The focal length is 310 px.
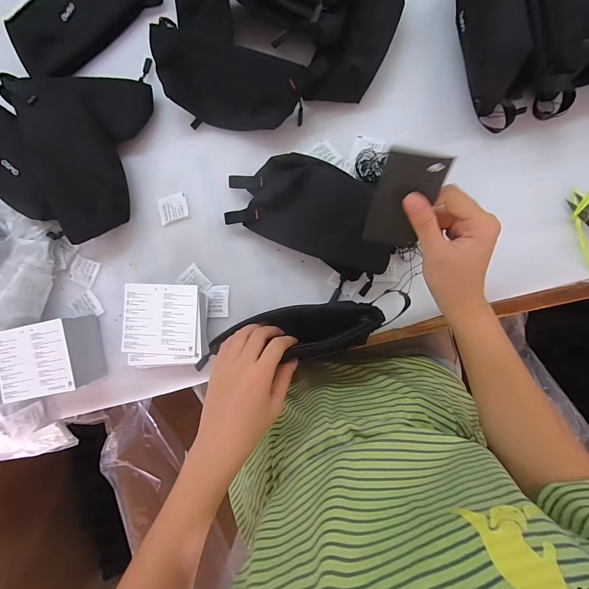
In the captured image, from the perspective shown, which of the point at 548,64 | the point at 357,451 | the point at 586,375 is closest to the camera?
the point at 357,451

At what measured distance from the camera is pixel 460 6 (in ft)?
1.211

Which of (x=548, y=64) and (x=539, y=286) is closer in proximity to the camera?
(x=548, y=64)

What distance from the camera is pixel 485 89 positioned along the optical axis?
0.377m

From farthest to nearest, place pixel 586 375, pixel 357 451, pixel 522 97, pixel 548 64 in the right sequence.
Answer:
pixel 586 375
pixel 522 97
pixel 548 64
pixel 357 451

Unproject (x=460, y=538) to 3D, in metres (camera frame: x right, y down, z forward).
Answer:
(0.110, 0.161, 0.203)

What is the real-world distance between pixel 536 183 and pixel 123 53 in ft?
1.946

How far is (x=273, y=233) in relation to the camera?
0.399 metres

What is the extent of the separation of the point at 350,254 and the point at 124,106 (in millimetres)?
372

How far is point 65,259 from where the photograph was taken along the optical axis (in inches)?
17.59

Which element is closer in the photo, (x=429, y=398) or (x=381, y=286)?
(x=429, y=398)

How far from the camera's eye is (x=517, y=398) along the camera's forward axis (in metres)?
0.292

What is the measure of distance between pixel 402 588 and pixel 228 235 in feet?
1.273

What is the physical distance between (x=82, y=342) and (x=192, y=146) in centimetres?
30.9

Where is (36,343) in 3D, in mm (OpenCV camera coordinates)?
(-323, 61, 385)

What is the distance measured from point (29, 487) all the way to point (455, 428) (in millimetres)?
1114

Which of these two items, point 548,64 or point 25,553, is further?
point 25,553

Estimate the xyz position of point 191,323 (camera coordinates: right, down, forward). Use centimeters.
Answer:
(-13.1, 3.6, 39.1)

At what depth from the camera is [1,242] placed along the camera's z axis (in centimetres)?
40.1

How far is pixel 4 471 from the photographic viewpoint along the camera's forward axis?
0.809 metres

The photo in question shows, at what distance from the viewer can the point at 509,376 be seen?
291 mm

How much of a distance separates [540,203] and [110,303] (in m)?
0.604

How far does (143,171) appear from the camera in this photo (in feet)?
1.425
